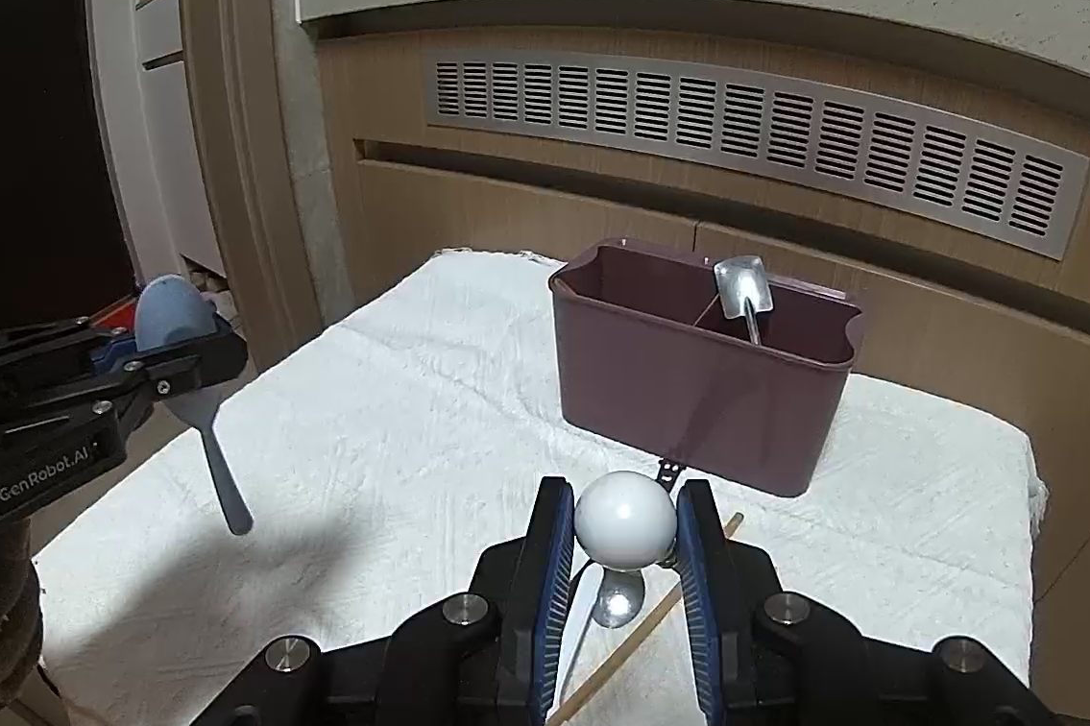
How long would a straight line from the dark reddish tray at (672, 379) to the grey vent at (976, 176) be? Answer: It comes to 258 millimeters.
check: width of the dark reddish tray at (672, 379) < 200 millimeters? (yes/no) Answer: yes
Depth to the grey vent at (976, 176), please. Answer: Approximately 351 millimeters.
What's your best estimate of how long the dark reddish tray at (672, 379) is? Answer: That's around 178 millimeters.
